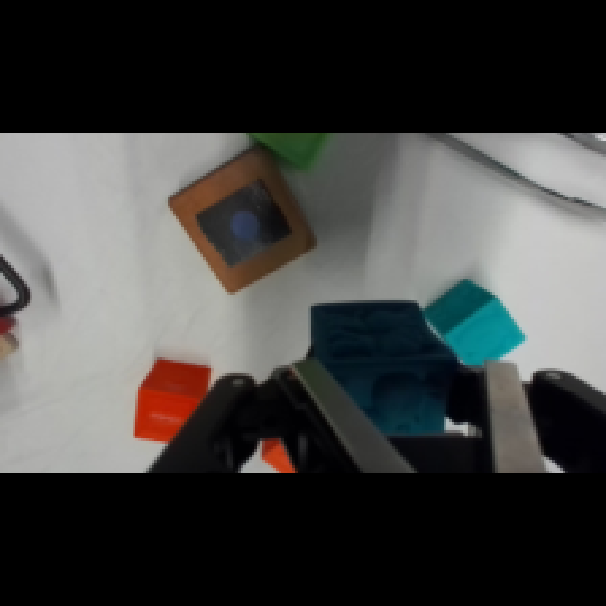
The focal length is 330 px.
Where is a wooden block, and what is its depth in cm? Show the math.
Pixel: (242, 217)
Edge pixels: (214, 171), (273, 268)
Size in pixels = sqrt((273 - 214)^2 + (268 - 171)^2) = 114 px
Real size: about 8.7 cm
Depth = focal length * real size / size in pixels = 330 * 8.7 / 114 = 25.2 cm
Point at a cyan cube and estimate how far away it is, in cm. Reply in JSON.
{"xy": [469, 317], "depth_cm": 28.5}
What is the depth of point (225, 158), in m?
0.277
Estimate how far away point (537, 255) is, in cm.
32.1
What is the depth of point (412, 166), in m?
0.288
